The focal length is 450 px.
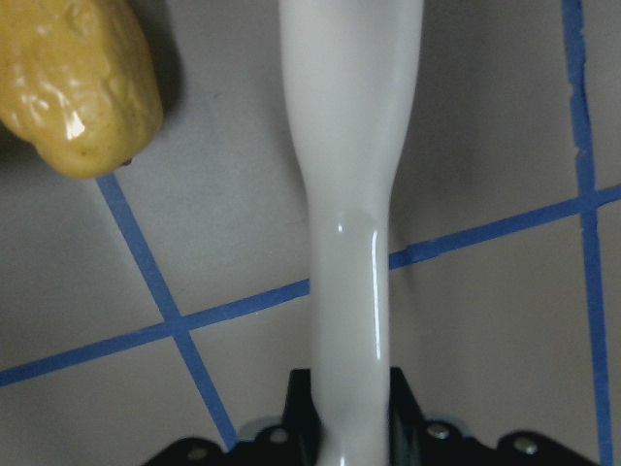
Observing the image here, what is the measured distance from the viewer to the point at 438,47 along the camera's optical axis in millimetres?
211

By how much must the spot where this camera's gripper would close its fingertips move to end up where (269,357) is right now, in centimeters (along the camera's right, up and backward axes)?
(-3.9, -1.6, -10.7)

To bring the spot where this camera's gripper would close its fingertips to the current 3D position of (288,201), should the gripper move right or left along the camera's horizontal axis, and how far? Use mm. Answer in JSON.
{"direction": "left", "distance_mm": 25}

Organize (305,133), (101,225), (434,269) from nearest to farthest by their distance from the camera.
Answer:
(305,133) → (101,225) → (434,269)

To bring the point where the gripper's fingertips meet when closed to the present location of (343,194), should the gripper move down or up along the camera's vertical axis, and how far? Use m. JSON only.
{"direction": "up", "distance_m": 0.070}

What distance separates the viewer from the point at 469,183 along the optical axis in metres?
0.237

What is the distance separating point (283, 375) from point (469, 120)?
17.8cm

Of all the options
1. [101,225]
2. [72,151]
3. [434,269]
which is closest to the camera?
[72,151]

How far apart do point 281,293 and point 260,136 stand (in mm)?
88

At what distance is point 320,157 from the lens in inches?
4.95

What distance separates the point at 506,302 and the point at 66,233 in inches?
9.69

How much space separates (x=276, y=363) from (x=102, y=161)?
153mm

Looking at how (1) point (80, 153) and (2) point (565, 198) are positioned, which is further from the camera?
(2) point (565, 198)

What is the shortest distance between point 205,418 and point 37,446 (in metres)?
0.107

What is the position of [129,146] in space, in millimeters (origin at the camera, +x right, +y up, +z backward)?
(-75, 34, -180)

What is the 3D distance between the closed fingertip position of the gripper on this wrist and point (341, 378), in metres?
0.036

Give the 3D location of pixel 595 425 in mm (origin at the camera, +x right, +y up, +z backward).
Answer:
(191, -134, -305)

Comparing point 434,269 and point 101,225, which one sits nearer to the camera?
point 101,225

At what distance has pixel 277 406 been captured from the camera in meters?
0.280

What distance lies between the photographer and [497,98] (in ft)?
0.728

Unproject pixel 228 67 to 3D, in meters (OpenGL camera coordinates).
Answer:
(-0.041, 0.075, -0.208)

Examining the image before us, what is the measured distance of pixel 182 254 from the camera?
239 mm

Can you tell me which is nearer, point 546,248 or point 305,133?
point 305,133

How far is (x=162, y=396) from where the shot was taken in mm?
271

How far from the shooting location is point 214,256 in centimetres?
24.1

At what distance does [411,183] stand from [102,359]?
0.661ft

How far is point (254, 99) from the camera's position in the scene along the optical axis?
0.702 ft
